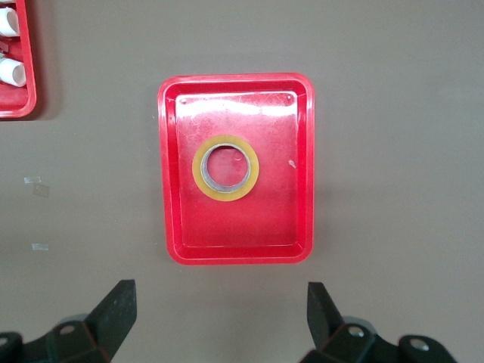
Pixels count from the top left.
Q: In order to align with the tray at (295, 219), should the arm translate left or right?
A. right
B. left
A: A. right
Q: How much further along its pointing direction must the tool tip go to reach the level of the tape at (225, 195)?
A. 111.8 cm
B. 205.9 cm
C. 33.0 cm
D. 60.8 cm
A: C. 33.0 cm
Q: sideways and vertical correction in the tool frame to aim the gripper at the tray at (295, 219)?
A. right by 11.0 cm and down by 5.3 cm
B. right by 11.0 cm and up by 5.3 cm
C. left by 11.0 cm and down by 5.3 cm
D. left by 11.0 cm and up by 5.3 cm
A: A. right by 11.0 cm and down by 5.3 cm
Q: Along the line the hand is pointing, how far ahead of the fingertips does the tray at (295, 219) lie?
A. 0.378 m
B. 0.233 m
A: A. 0.378 m
